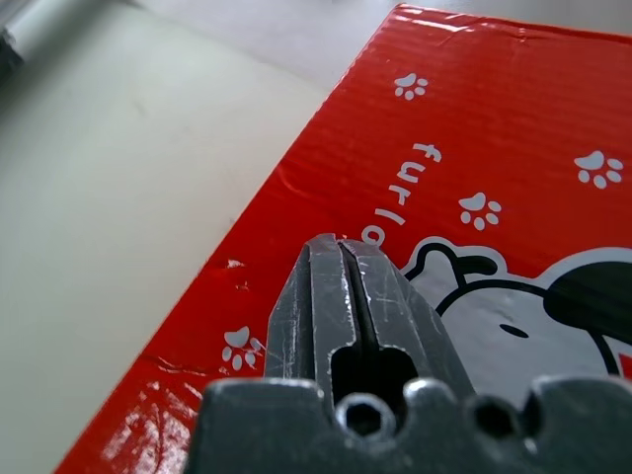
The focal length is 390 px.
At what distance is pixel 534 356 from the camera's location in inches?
3.73

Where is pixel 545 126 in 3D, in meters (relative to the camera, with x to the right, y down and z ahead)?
(0.072, -0.033, 0.120)

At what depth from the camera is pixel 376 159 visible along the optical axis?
12.8 centimetres

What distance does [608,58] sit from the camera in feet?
0.402

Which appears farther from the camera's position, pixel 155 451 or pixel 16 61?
pixel 16 61

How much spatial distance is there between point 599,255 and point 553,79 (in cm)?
6.0

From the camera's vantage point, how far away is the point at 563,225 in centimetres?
10.6

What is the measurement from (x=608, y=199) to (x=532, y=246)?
2.5 centimetres

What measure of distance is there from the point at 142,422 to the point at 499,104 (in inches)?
5.59

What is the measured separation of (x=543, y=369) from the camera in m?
0.092

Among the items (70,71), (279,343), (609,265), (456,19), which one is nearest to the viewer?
(279,343)

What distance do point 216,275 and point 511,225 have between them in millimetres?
86

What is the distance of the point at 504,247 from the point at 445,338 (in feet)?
0.176

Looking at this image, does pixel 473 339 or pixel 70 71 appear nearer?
pixel 473 339

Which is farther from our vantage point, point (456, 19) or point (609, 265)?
point (456, 19)

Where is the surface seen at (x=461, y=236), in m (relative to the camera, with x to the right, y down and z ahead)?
(0.043, 0.000, 0.111)

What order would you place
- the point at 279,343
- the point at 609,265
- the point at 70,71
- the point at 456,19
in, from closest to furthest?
1. the point at 279,343
2. the point at 609,265
3. the point at 456,19
4. the point at 70,71

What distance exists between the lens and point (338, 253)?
89 mm

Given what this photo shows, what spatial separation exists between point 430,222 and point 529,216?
0.027 m

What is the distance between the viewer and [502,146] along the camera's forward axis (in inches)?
4.75

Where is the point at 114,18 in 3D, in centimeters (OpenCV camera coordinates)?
(-16.8, -18.4, 33.0)

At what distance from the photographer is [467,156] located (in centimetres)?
12.1

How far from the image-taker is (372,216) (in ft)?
0.389
